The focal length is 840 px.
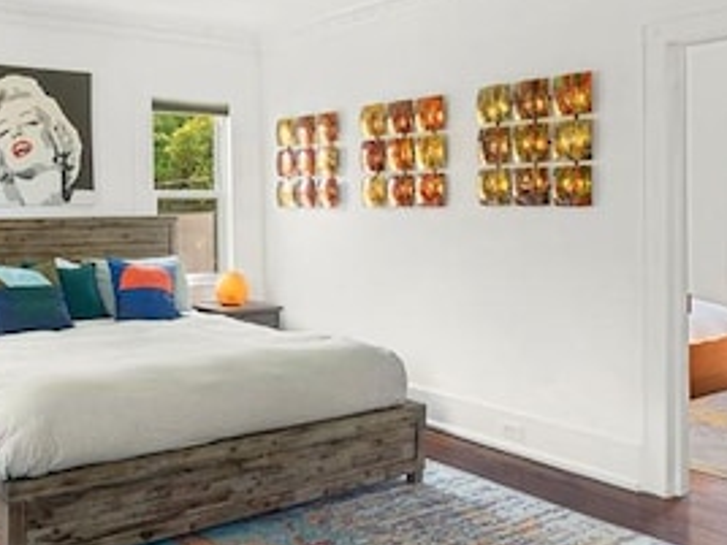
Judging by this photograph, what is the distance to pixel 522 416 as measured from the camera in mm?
4896

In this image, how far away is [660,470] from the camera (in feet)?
14.2

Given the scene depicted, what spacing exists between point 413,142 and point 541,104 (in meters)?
0.93

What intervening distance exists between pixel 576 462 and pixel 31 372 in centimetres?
280

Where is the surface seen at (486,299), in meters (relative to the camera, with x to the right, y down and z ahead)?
(0.65, 0.14, 5.04)

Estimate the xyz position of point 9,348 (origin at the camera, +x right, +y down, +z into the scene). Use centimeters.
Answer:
(-168, 37, 380)

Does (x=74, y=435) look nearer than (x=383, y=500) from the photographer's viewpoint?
Yes

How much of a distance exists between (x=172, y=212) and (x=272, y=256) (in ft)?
2.85

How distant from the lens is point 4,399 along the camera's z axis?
2.97 meters

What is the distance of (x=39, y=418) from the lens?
9.49ft

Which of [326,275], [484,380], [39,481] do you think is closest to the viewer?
[39,481]

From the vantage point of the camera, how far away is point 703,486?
4.56 m

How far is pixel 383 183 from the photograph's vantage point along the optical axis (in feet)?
18.2

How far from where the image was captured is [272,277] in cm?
655

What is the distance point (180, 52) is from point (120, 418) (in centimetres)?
364

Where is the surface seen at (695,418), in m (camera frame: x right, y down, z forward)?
(2.01, 0.90, 5.99)

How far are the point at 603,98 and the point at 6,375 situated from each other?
3135mm

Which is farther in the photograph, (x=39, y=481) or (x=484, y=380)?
(x=484, y=380)

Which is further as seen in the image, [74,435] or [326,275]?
[326,275]

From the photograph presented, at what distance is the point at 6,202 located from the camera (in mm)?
5080

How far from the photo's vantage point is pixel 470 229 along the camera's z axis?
5095 mm

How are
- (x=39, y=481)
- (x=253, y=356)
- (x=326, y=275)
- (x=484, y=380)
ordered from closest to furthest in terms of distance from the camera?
(x=39, y=481)
(x=253, y=356)
(x=484, y=380)
(x=326, y=275)

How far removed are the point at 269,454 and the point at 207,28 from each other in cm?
363
